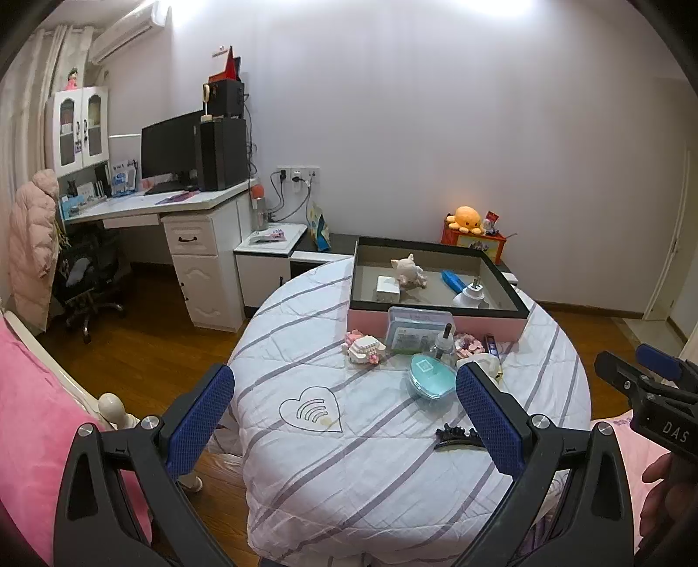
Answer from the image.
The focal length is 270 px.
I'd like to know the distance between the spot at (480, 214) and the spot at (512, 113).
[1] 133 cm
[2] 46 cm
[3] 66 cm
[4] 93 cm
3

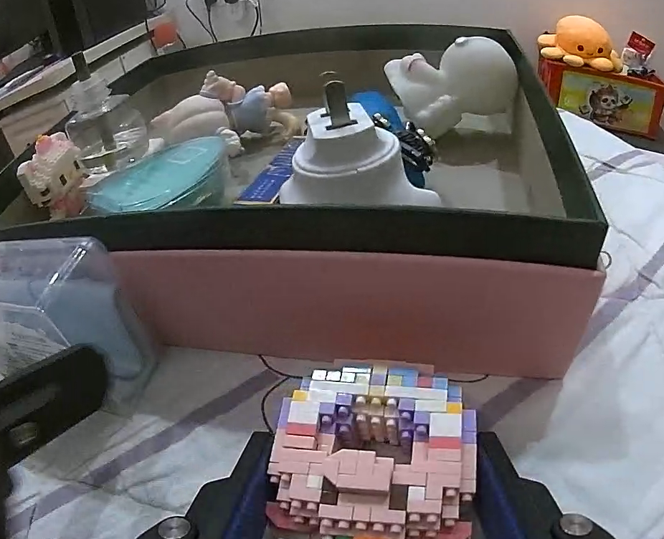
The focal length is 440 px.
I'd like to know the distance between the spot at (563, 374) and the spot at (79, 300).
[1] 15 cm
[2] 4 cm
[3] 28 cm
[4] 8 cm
1

